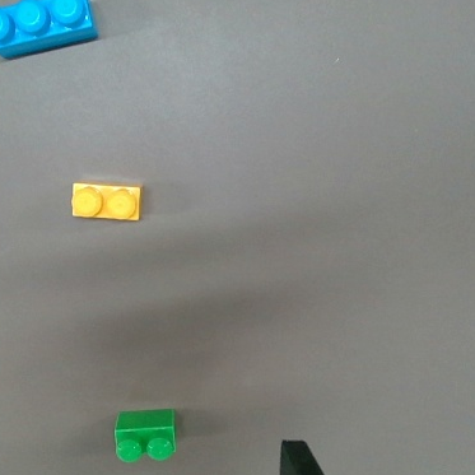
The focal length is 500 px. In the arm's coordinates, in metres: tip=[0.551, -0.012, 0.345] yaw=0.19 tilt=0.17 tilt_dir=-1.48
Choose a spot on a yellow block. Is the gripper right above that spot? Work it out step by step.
Yellow block: at (92, 200)
Where the gripper would land: (163, 236)
Gap right in the picture ≈ -0.064 m
Gap up in the picture ≈ 0.043 m
Picture right, in the arm's axes = (cos(yaw), sin(yaw)) = (cos(0.19), sin(0.19)) = (0.982, 0.189)
Picture up, in the arm's axes = (-sin(yaw), cos(yaw)) = (-0.189, 0.982)
Move = gap right × picture right + gap up × picture up = -0.064 × (0.982, 0.189) + 0.043 × (-0.189, 0.982) = (-0.071, 0.030) m
Target = tip + move = (0.551, -0.012) + (-0.071, 0.030) = (0.480, 0.018) m
Length of the move = √((-0.071)² + 0.030²) = 0.077 m
Lined up (within 0.02 m)? 0.077 ≥ 0.02, so no
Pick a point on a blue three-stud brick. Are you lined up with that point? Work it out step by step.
Blue three-stud brick: at (38, 23)
Where the gripper would land: (163, 236)
Gap right in the picture ≈ -0.098 m
Gap up in the picture ≈ 0.193 m
Picture right, in the arm's axes = (cos(yaw), sin(yaw)) = (cos(0.19), sin(0.19)) = (0.982, 0.189)
Picture up, in the arm's axes = (-sin(yaw), cos(yaw)) = (-0.189, 0.982)
Move = gap right × picture right + gap up × picture up = -0.098 × (0.982, 0.189) + 0.193 × (-0.189, 0.982) = (-0.133, 0.171) m
Target = tip + move = (0.551, -0.012) + (-0.133, 0.171) = (0.418, 0.159) m
Length of the move = √((-0.133)² + 0.171²) = 0.217 m
Lined up (within 0.02 m)? 0.217 ≥ 0.02, so no
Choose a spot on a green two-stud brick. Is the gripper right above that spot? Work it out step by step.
Green two-stud brick: at (143, 431)
Where the gripper would land: (163, 236)
Gap right in the picture ≈ -0.025 m
Gap up in the picture ≈ -0.199 m
Picture right, in the arm's axes = (cos(yaw), sin(yaw)) = (cos(0.19), sin(0.19)) = (0.982, 0.189)
Picture up, in the arm's axes = (-sin(yaw), cos(yaw)) = (-0.189, 0.982)
Move = gap right × picture right + gap up × picture up = -0.025 × (0.982, 0.189) + (-0.199) × (-0.189, 0.982) = (0.013, -0.200) m
Target = tip + move = (0.551, -0.012) + (0.013, -0.200) = (0.564, -0.212) m
Length of the move = √(0.013² + (-0.200)²) = 0.200 m
Lined up (within 0.02 m)? 0.200 ≥ 0.02, so no
